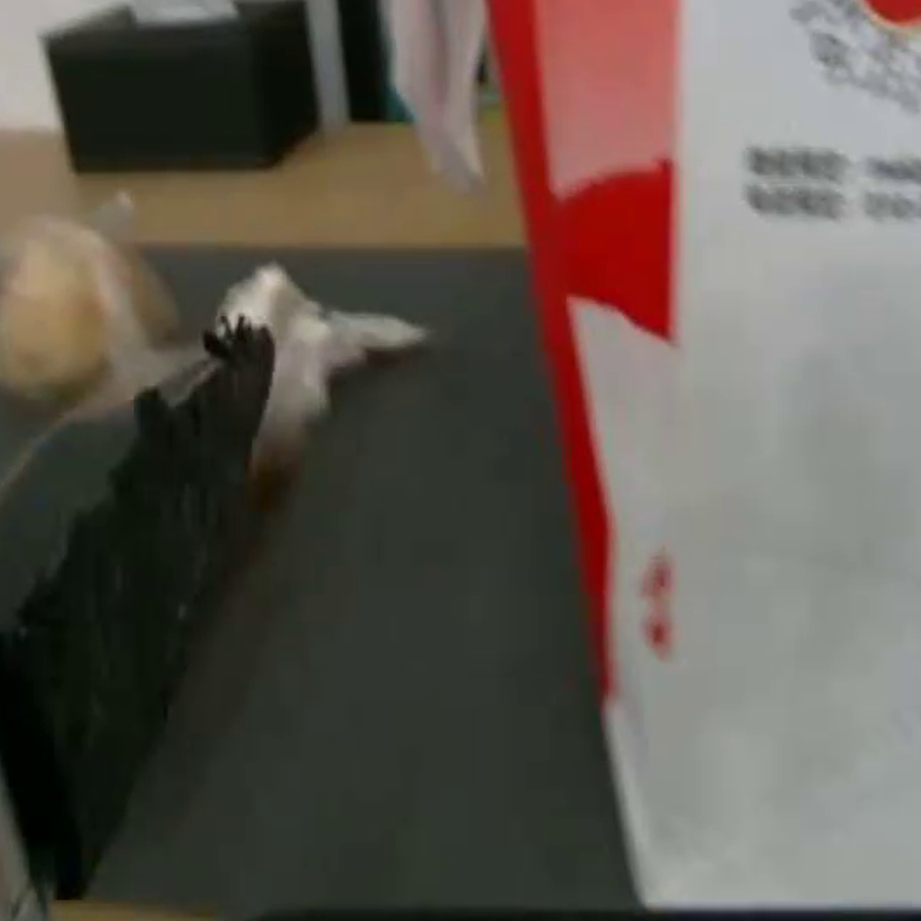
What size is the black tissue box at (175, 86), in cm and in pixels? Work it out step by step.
Real size ≈ 22.7 cm
Edge pixels: (56, 92), (313, 81)
Size in the image = √((313 - 56)² + (92 - 81)²) = 257 px
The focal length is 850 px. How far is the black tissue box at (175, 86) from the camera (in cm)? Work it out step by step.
Distance from the camera = focal length · real size / size in the image = 850 · 22.7 / 257 = 75.1 cm
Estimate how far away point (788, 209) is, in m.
0.18
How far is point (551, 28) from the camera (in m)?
0.20
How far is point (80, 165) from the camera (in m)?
0.79
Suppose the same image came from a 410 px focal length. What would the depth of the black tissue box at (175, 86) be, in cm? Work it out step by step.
Distance from the camera = focal length · real size / size in the image = 410 · 22.7 / 257 = 36.2 cm
